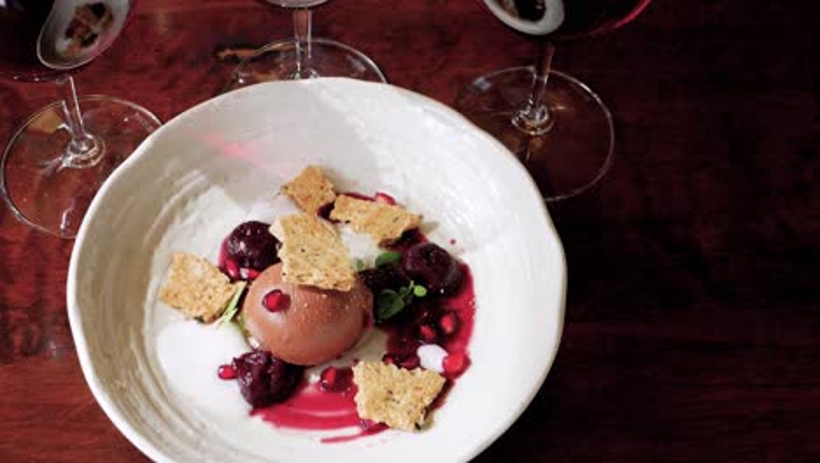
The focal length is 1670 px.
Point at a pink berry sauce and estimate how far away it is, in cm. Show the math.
Position in the image: (400, 349)
Edge pixels: (251, 413), (473, 306)
Size in pixels = sqrt((473 - 251)^2 + (413 - 306)^2) = 246 px
Physical size ≈ 11.3 cm
Distance = focal length * physical size / size in pixels = 1670 * 11.3 / 246 = 76.7 cm
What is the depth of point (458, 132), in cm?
80.3
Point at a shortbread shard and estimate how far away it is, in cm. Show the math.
Position in the image: (395, 393)
Edge pixels: (358, 388), (435, 398)
Size in pixels = sqrt((435 - 358)^2 + (398 - 388)^2) = 78 px
Physical size ≈ 3.4 cm
Distance = focal length * physical size / size in pixels = 1670 * 3.4 / 78 = 72.8 cm
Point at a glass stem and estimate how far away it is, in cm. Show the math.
Position in the image: (537, 95)
Edge pixels: (530, 134), (547, 42)
Size in pixels = sqrt((547 - 530)^2 + (134 - 42)^2) = 94 px
Physical size ≈ 4.8 cm
Distance = focal length * physical size / size in pixels = 1670 * 4.8 / 94 = 85.3 cm
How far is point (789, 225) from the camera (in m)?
0.834
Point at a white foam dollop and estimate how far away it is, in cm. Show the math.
Position in the image: (202, 363)
Edge pixels: (176, 323), (237, 416)
Size in pixels = sqrt((237 - 176)^2 + (416 - 323)^2) = 111 px
Physical size ≈ 5.0 cm
Distance = focal length * physical size / size in pixels = 1670 * 5.0 / 111 = 75.2 cm
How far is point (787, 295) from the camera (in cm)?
80.9
